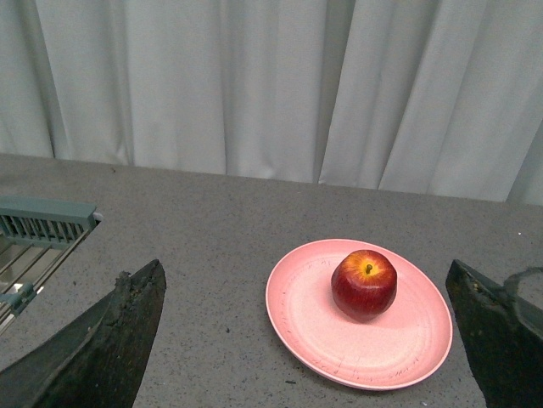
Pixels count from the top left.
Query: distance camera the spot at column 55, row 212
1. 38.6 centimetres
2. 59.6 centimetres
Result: 2.
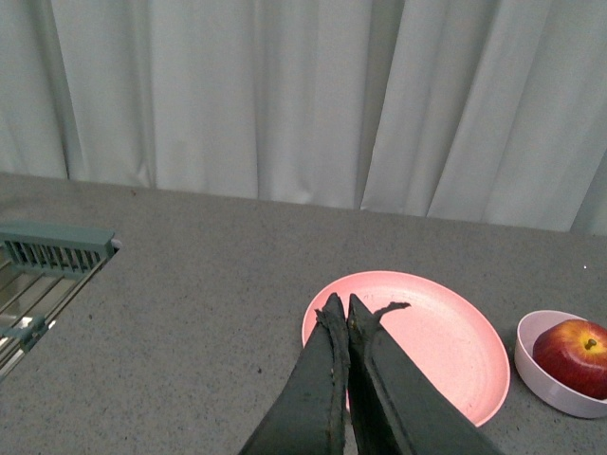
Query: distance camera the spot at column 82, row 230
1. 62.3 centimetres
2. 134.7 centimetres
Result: 1.
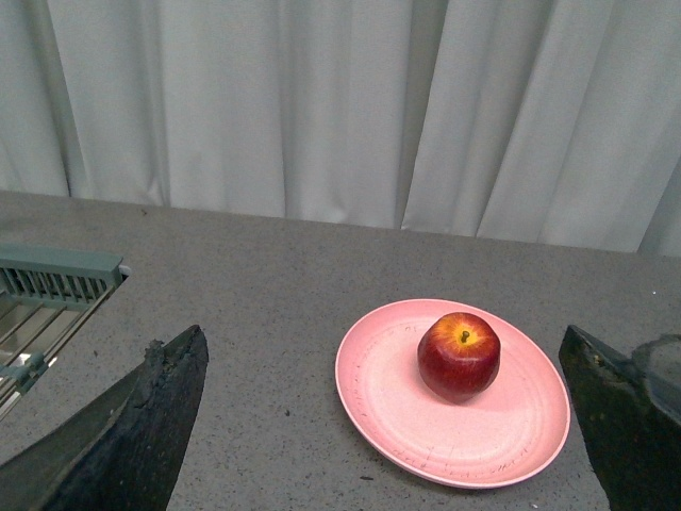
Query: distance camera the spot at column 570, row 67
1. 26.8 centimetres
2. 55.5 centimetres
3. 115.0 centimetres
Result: 2.
